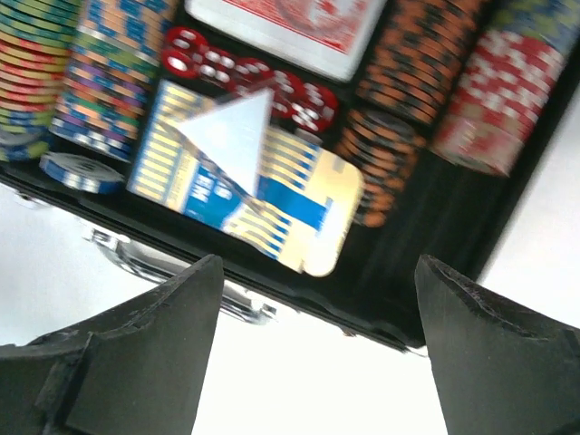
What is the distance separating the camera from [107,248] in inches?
9.77

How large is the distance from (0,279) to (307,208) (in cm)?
22.3

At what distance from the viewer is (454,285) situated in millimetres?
106

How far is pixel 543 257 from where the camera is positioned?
219 millimetres

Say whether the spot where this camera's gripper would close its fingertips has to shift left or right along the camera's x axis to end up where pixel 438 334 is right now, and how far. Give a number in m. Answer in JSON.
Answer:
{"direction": "right", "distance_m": 0.034}

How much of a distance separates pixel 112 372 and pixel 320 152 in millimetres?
141

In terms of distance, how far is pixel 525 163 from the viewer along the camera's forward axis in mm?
182

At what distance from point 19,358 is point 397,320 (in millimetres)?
186

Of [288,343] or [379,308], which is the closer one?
[379,308]

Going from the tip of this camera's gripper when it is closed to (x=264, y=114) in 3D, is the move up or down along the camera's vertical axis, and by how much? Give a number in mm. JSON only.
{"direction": "up", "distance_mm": 68}

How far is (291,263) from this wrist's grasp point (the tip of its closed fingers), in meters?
0.057

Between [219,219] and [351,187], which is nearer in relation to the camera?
[351,187]

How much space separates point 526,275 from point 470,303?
0.163m

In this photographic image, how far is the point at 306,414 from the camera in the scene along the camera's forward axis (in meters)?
0.264

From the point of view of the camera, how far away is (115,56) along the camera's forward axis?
0.196 m

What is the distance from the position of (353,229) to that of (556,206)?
122 mm

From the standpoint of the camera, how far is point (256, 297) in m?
0.217

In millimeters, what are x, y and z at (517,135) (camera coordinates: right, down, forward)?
(105, -38, 171)

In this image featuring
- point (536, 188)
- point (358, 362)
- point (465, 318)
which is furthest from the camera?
point (358, 362)

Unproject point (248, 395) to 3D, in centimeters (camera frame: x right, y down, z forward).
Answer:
(-2.8, 12.1, 26.8)

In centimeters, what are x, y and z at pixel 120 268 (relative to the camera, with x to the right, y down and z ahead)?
(-10.9, 3.3, 26.2)

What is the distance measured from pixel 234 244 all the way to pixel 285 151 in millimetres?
58

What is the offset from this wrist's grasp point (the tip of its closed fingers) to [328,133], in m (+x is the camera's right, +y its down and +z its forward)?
(0.009, -0.060, 0.052)

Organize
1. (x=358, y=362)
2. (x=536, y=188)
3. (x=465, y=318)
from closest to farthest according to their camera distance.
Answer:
(x=465, y=318) < (x=536, y=188) < (x=358, y=362)

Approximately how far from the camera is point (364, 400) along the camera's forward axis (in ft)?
0.837

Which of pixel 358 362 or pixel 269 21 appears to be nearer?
pixel 269 21

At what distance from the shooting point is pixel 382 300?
225mm
